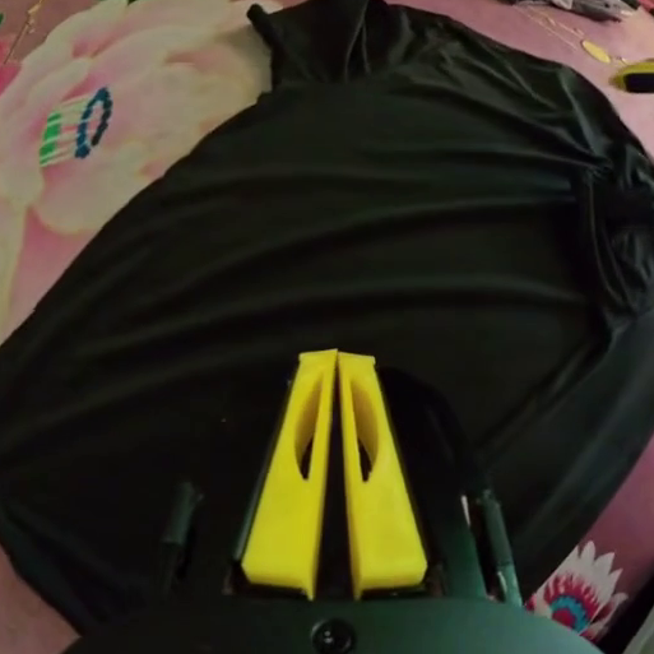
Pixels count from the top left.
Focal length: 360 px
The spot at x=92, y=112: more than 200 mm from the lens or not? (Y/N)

Y

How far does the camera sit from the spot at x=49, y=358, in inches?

8 in

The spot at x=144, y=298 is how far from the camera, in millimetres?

225 mm

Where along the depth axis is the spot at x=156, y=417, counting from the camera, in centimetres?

21 cm

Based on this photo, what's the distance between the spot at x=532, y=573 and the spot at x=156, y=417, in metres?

0.28 m

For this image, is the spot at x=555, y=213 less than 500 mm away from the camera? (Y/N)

Y

